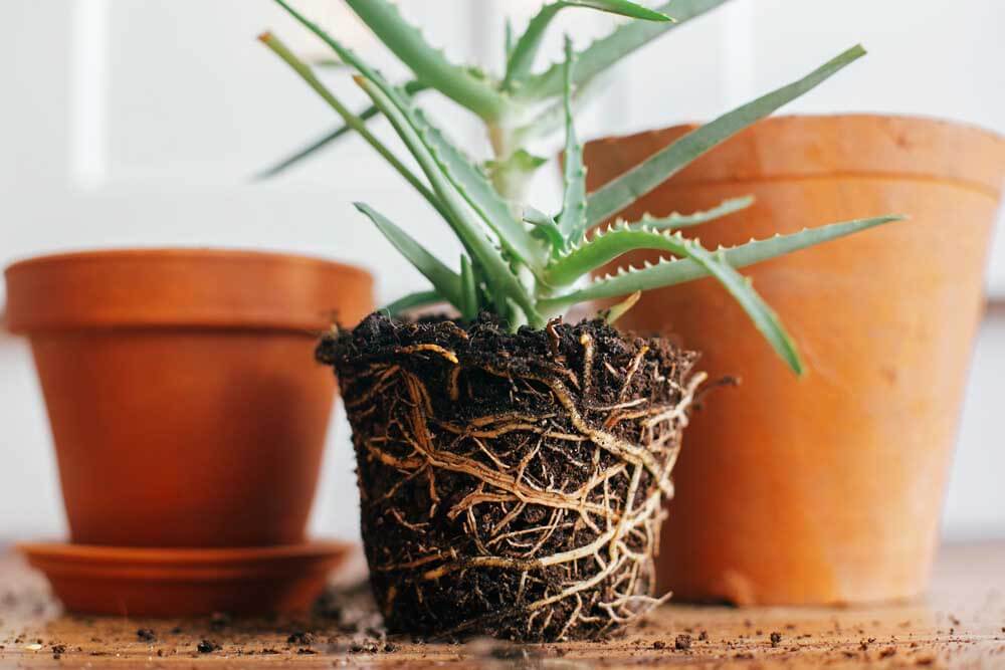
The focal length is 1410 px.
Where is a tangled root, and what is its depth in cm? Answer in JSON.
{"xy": [511, 471], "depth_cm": 41.8}
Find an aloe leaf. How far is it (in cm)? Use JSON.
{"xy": [697, 272], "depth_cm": 42.9}
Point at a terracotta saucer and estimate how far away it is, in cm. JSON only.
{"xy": [187, 577], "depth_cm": 50.1}
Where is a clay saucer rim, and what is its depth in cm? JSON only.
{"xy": [184, 561], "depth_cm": 50.0}
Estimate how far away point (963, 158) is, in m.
0.51
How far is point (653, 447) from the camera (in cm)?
44.0
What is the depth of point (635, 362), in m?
0.43
